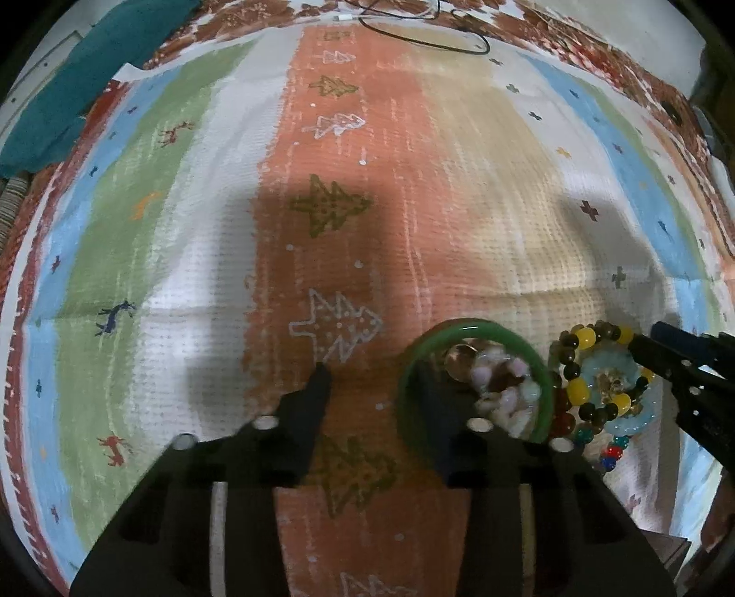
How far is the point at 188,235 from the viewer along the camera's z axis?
132mm

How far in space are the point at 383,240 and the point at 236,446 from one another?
111mm

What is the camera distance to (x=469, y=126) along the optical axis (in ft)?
0.57

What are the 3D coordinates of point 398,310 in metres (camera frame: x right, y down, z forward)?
(0.012, 0.003, 0.128)

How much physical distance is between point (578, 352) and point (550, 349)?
0.074ft

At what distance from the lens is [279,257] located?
131 millimetres

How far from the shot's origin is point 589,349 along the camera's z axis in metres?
0.13

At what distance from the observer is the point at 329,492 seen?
9.8cm

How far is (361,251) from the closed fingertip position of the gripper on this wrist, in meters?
0.06

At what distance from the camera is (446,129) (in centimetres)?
17.1

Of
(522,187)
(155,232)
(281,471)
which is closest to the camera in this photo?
(281,471)

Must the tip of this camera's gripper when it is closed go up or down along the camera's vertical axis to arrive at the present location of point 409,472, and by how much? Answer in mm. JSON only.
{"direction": "down", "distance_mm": 37}

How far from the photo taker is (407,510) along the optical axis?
9.7 cm

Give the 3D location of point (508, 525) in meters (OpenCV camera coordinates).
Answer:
(0.029, 0.047, 0.041)

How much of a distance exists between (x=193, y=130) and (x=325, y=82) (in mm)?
118

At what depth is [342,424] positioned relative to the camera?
0.11 meters

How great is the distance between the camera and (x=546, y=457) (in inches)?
2.38

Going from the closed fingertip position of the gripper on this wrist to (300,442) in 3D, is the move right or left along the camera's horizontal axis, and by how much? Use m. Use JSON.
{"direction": "left", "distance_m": 0.021}

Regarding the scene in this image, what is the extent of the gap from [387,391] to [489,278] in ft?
0.25

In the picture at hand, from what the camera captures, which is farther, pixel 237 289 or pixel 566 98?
pixel 566 98

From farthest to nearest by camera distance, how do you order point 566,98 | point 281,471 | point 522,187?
point 566,98 > point 522,187 > point 281,471

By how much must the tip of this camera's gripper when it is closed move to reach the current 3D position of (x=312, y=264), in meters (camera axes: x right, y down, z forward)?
(-0.028, -0.053, 0.001)

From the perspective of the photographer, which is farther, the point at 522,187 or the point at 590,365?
the point at 522,187

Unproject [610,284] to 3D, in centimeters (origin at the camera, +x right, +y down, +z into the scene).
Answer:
(16.0, -1.2, 14.0)

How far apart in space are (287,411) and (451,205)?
0.13 metres

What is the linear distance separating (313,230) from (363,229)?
0.082 ft

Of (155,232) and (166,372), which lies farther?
(155,232)
